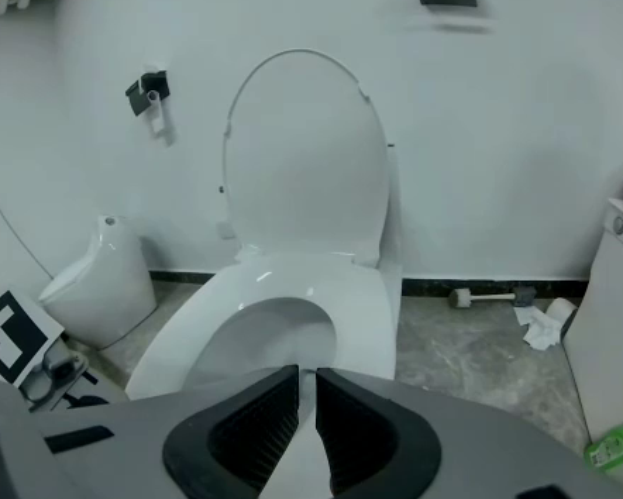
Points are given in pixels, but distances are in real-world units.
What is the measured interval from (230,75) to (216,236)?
27.28 inches

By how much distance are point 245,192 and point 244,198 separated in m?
0.013

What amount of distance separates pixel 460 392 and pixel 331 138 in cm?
71.8

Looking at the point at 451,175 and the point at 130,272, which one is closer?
the point at 451,175

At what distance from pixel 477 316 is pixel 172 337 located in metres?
0.925

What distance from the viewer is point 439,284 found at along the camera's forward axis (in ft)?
2.474

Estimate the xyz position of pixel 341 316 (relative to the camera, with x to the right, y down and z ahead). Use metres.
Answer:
(0.044, 0.096, 0.295)

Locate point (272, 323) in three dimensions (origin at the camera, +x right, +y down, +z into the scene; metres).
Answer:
(-0.083, 0.158, 0.436)

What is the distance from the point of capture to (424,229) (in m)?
0.691

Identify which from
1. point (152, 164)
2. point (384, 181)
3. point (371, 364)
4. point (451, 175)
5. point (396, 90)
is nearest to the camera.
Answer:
point (371, 364)

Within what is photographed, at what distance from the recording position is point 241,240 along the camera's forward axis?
0.491m

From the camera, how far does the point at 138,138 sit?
2.736 feet

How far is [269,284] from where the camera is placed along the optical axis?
1.301 feet

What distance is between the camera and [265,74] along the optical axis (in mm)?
358

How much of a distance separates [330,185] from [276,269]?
193 millimetres

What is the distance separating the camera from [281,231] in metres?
0.456

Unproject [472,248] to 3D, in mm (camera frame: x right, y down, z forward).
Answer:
(582, -10, 665)

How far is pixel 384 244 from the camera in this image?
388mm

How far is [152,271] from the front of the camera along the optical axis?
133.2cm

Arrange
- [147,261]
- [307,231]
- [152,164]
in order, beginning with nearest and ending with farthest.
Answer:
[307,231] < [152,164] < [147,261]

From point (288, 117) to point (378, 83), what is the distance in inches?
13.97

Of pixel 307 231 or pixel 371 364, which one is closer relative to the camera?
pixel 371 364

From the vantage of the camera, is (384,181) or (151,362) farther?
(384,181)
